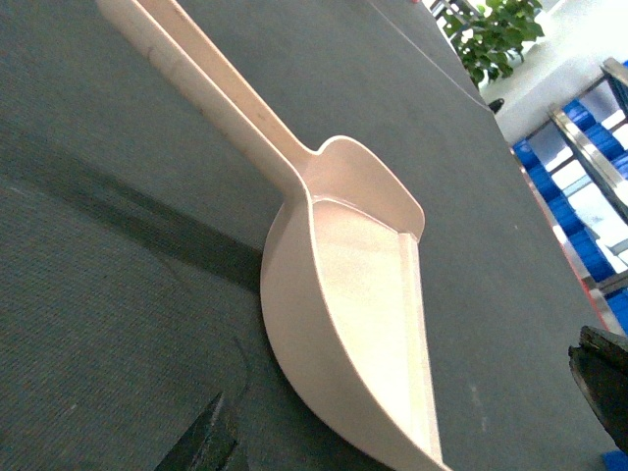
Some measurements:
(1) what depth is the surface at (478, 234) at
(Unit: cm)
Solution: 56.6 cm.
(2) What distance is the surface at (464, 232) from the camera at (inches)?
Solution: 20.9 in.
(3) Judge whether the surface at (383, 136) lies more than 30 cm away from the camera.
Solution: Yes.
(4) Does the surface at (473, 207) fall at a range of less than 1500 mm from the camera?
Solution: Yes.
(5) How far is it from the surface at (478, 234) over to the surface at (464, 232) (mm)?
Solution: 47 mm.
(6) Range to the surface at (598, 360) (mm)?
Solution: 91 mm.
